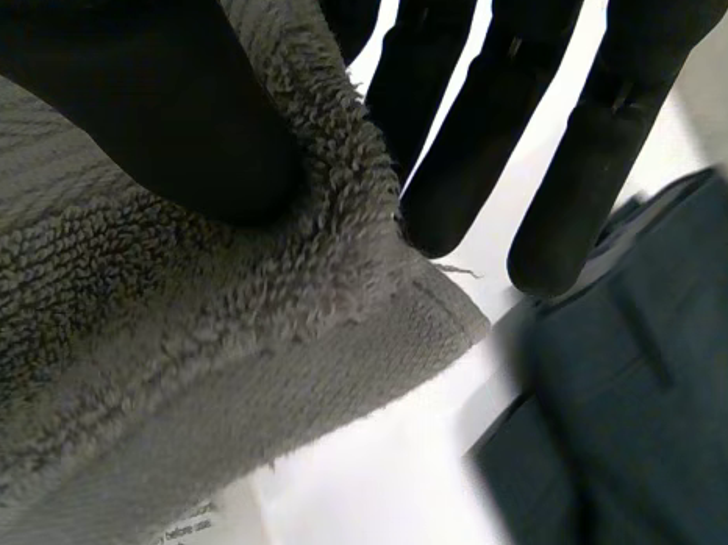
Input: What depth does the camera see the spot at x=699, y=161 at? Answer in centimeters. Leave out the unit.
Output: 58.3
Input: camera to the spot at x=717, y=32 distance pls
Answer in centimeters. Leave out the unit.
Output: 55.2
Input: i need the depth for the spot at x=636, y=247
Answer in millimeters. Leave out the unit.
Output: 277
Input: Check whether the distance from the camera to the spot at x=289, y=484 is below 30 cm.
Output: Yep.
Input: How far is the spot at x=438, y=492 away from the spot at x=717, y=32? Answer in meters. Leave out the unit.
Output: 0.521
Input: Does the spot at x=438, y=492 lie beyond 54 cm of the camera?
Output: Nope.
